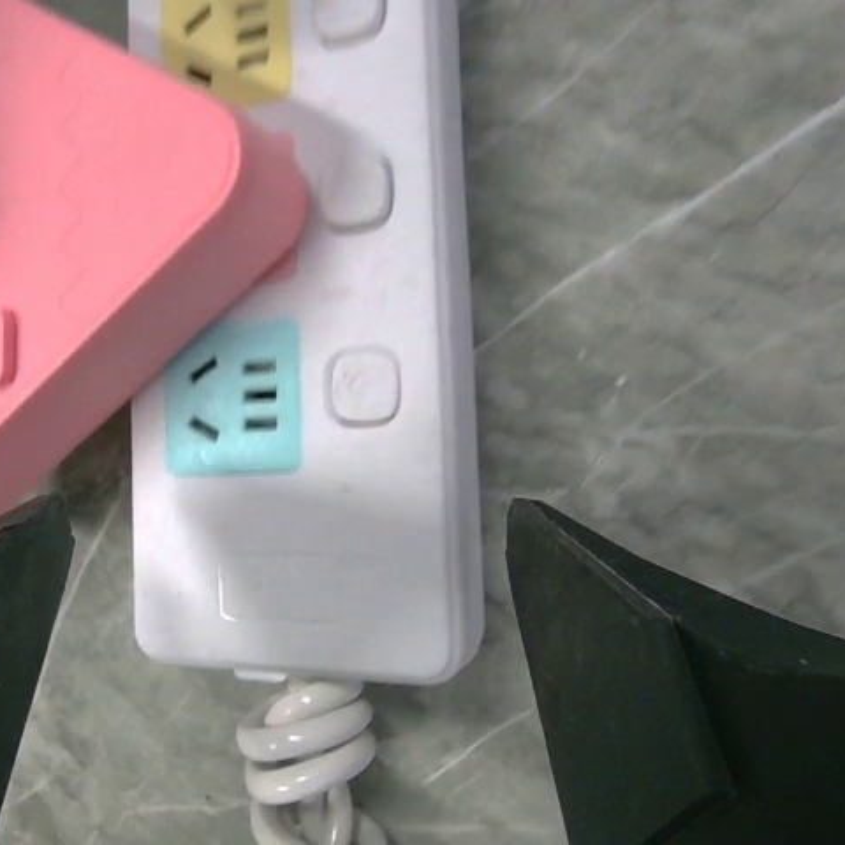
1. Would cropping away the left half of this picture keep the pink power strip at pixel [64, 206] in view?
no
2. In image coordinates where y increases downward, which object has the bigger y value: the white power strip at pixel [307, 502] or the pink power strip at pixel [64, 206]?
the white power strip
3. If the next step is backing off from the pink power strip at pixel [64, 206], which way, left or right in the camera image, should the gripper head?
right
